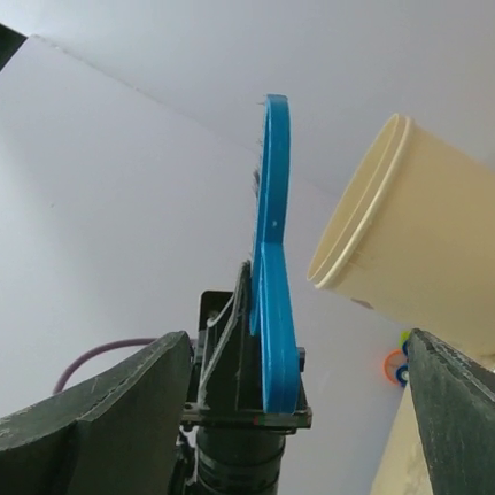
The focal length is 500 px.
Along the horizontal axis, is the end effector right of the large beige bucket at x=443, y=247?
no
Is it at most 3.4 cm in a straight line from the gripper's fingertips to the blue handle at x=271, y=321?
yes
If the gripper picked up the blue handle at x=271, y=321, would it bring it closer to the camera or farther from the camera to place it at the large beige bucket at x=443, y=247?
farther
